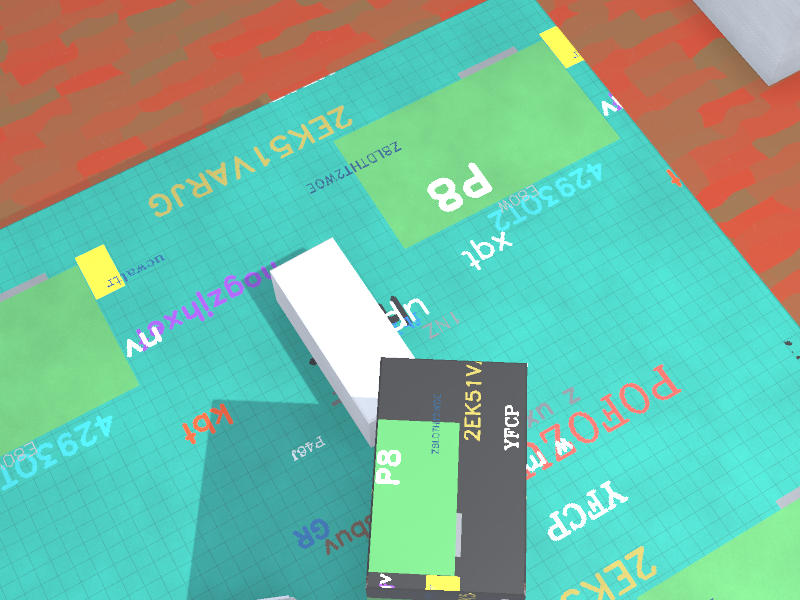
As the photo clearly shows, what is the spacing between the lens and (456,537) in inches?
18.52

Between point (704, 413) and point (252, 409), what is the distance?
24.9 centimetres

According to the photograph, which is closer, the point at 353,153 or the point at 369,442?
the point at 369,442

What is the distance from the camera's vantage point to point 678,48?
164.4 centimetres

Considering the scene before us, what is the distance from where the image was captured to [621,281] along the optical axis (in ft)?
2.317

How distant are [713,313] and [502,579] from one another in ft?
0.949

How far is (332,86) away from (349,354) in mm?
207

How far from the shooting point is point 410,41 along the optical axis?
0.786 metres

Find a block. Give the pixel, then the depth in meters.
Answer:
(339, 327), 0.653 meters

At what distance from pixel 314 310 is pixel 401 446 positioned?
18.4 cm

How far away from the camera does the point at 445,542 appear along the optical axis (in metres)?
0.470

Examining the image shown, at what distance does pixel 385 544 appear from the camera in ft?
1.541

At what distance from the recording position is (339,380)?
25.34 inches

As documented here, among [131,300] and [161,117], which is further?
[161,117]

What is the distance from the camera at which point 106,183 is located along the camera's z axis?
0.741 meters

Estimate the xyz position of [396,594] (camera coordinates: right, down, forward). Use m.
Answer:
(-0.001, 0.113, 0.468)

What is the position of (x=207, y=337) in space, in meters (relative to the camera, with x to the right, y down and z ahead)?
(-0.109, 0.021, 0.694)

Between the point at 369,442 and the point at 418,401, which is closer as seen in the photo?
the point at 418,401
